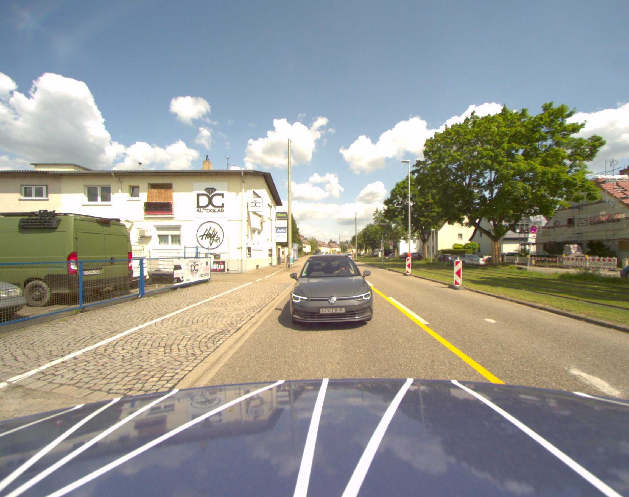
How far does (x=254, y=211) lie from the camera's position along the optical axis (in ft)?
60.3

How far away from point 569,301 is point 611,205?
1106 inches

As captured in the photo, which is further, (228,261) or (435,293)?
(228,261)

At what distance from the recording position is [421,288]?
10.9 m

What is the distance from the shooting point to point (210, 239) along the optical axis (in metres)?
18.3

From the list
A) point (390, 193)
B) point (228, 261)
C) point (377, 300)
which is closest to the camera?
point (377, 300)

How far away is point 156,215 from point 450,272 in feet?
73.4

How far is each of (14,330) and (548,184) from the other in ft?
88.9

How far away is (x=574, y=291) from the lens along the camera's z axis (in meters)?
9.89

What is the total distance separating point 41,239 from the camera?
22.9 feet

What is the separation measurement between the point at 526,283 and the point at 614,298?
4139 mm

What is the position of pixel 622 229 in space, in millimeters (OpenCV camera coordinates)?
(30397, -1888, 23198)

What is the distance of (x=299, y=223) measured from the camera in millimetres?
77964

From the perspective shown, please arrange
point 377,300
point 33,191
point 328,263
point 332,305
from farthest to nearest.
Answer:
point 33,191, point 377,300, point 328,263, point 332,305

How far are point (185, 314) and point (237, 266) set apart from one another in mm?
11544

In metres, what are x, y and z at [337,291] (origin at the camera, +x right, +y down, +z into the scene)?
(0.48, 0.88, 5.09)

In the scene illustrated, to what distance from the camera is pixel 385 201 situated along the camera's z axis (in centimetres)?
4142

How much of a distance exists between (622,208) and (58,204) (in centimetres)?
4781

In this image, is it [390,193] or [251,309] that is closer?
[251,309]

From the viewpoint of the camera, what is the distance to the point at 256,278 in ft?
52.7

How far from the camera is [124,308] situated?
751 cm

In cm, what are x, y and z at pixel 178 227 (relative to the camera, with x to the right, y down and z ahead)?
(-965, -151, 1845)
